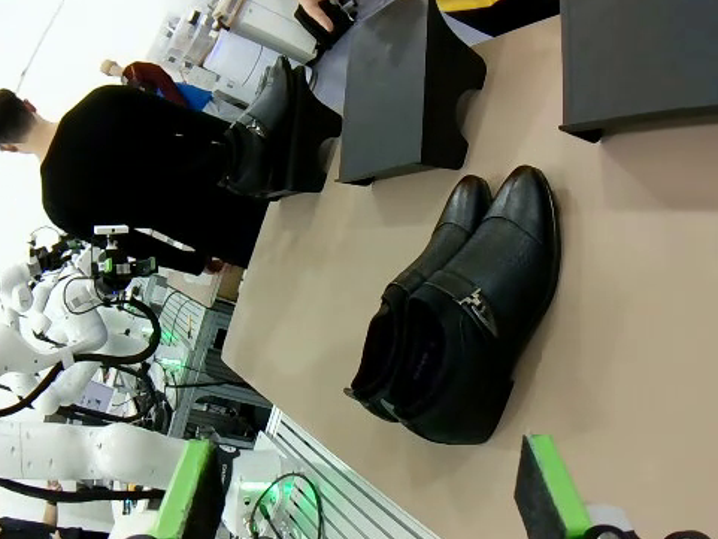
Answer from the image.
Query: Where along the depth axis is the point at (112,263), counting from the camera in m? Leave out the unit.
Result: 1.072
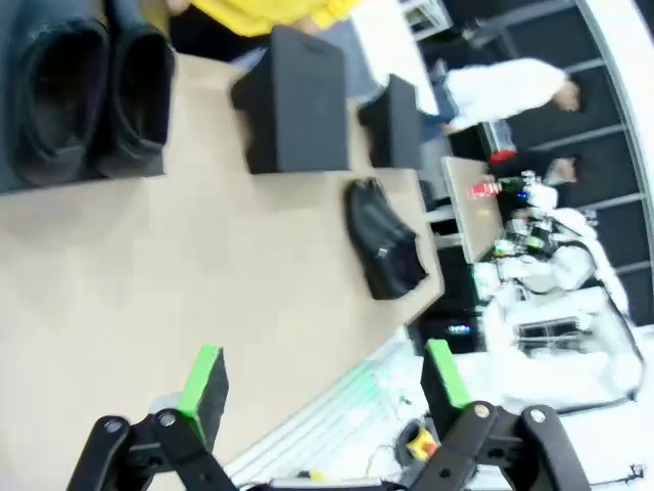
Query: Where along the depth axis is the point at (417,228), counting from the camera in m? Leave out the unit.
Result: 1.063
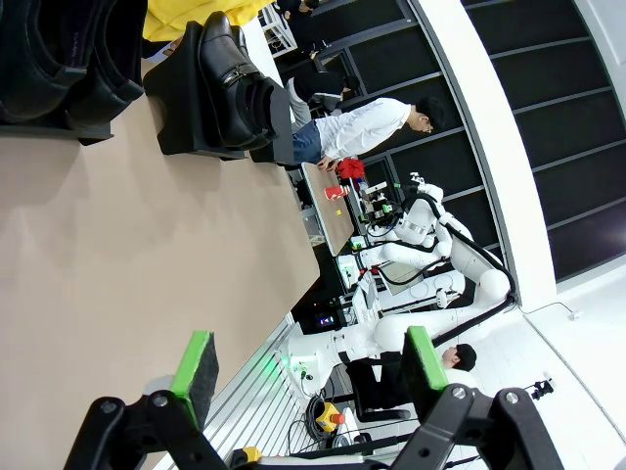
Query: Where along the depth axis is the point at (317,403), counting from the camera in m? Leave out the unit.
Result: 1.113
